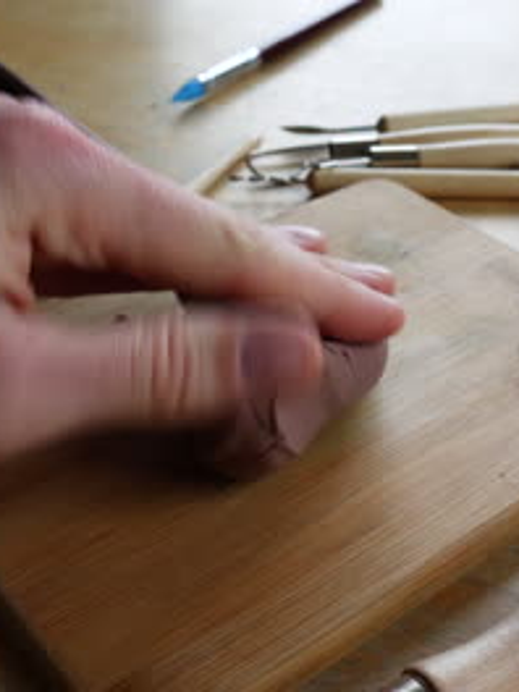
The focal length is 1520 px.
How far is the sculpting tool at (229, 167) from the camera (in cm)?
60.1
